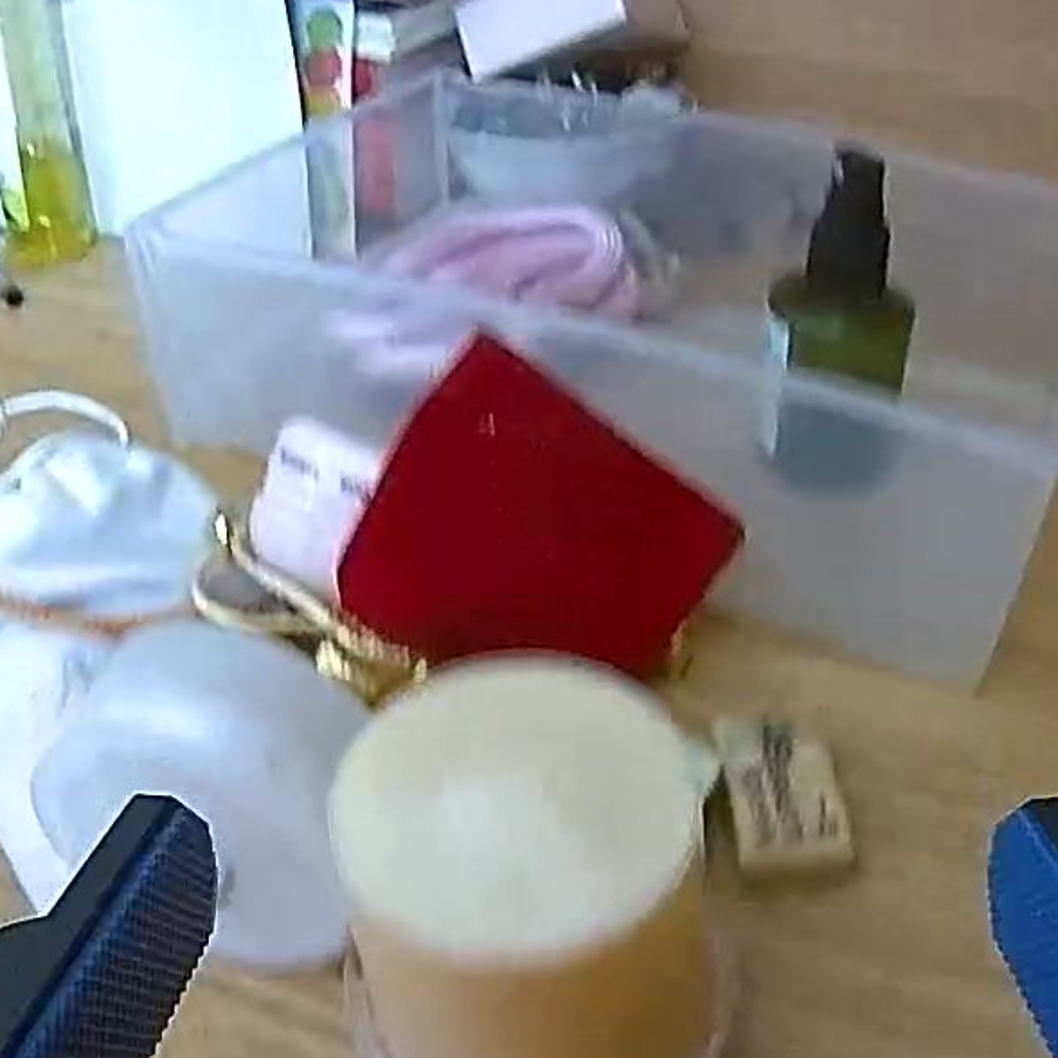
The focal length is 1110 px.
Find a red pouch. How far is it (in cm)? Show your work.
Location: (519, 524)
Opposite edges: (389, 455), (671, 639)
Size in the image = √((671 − 389)² + (639 − 455)²) = 337 px
Real size ≈ 7.6 cm
Depth = focal length × real size / size in the image = 1110 × 7.6 / 337 = 25.0 cm
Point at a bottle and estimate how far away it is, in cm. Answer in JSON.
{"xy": [29, 143], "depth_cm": 42.2}
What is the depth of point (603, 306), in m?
0.372
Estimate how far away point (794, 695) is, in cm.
25.9
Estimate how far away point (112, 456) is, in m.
0.244
